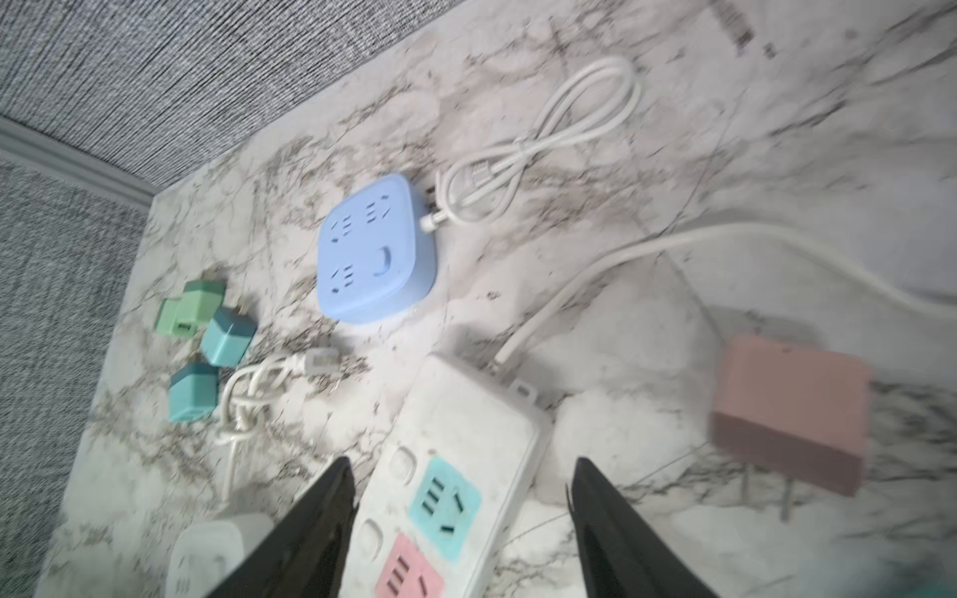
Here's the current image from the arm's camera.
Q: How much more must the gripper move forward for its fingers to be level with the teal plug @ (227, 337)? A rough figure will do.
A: ~21 centimeters
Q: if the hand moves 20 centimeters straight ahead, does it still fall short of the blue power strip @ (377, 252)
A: no
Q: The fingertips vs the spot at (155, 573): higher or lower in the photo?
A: higher
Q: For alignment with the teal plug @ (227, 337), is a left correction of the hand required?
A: yes
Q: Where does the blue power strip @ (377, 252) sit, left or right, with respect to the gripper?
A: left
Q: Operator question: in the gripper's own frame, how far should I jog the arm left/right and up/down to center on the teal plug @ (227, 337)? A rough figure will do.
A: left: 24 centimeters; down: 10 centimeters
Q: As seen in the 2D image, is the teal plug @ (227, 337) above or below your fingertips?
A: above
